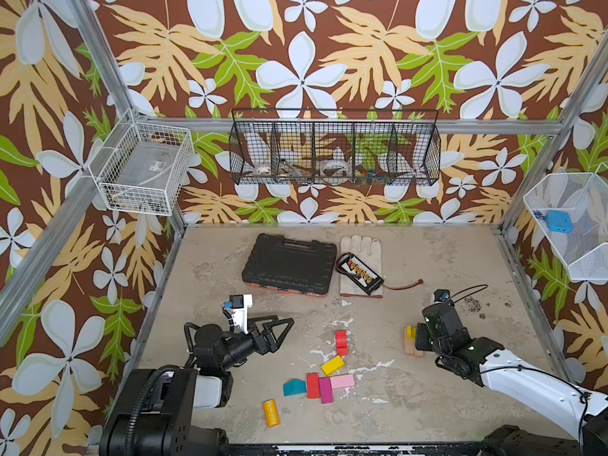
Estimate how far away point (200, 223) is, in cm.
126.2
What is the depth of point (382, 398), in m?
0.852
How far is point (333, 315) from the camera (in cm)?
100.0
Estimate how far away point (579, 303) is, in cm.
90.2
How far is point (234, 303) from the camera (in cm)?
77.2
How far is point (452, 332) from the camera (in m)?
0.668
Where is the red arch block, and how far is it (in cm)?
(342, 340), 94.2 cm
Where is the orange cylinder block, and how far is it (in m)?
(272, 411), 0.820 m
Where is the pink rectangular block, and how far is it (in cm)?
(341, 381), 86.9 cm
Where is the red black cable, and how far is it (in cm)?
(421, 281), 106.9 cm
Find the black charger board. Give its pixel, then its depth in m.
(349, 265), 1.068 m
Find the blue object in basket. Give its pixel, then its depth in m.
(560, 221), 0.874 m
